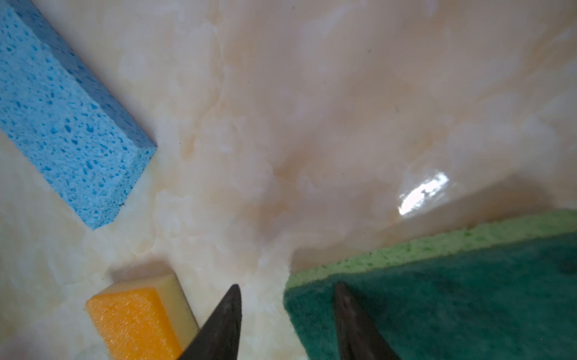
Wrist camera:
After exchanging the positions of the green sponge @ x=515, y=291 and the blue sponge @ x=65, y=121, would the camera see the blue sponge @ x=65, y=121 as the nearer of the two?
yes
Is the gripper's horizontal pixel coordinate larger or smaller than the blue sponge @ x=65, y=121's, when x is measured from the left edge of the camera image?
larger
Would the green sponge @ x=515, y=291 have to move leftward in the image to sit directly above or below the blue sponge @ x=65, y=121?
yes
Were both items moved onto the same ray from the camera without changing their distances, which would be the occluder, the green sponge @ x=515, y=291 or the blue sponge @ x=65, y=121?
the green sponge
Would it be wrong to say the gripper is to the right of the green sponge @ x=515, y=291 in the wrist camera image?
yes
